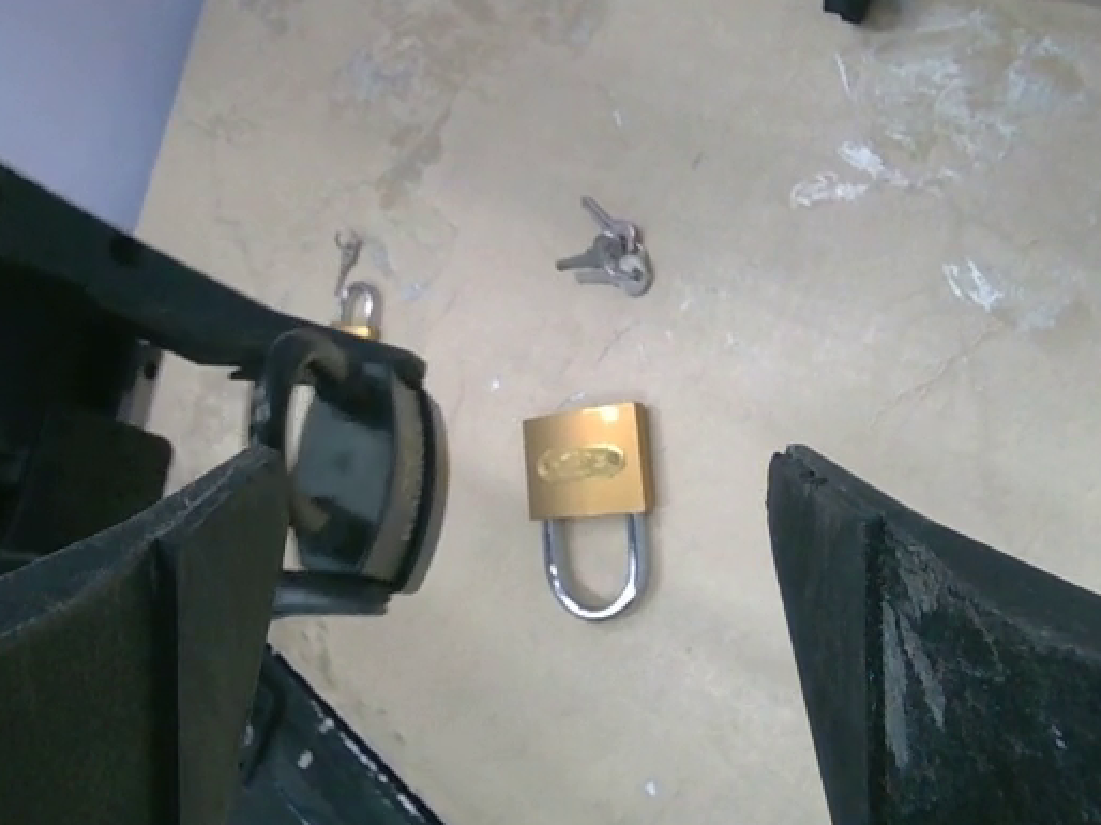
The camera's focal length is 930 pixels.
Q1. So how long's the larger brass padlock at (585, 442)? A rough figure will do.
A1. Approximately 10 cm.

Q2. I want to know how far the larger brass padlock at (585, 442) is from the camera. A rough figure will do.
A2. Approximately 44 cm.

